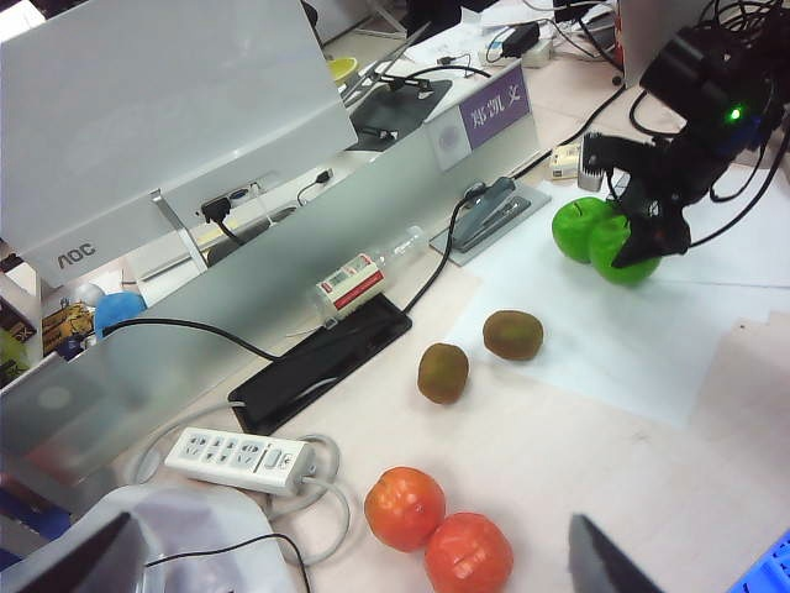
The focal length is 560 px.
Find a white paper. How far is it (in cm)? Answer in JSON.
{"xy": [635, 349], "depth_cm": 63.2}
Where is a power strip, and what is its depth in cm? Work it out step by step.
Position in the image: (264, 463)
Edge pixels: (237, 486), (243, 434)
Span in the image = √((243 - 237)² + (486 - 434)²) = 52 px
Real span ≈ 6.1 cm
Distance from the camera = focal length · real span / span in the image = 560 · 6.1 / 52 = 65.7 cm
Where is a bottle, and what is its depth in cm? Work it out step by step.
Position in the image: (365, 274)
Edge pixels: (319, 308), (424, 234)
Span in the image = √((424 - 319)² + (308 - 234)²) = 128 px
Real span ≈ 19.4 cm
Distance from the camera = focal length · real span / span in the image = 560 · 19.4 / 128 = 84.9 cm
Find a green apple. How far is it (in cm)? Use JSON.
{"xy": [610, 234], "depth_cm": 65.1}
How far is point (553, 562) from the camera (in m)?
0.510
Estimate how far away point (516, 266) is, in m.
0.786
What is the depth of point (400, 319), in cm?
78.0
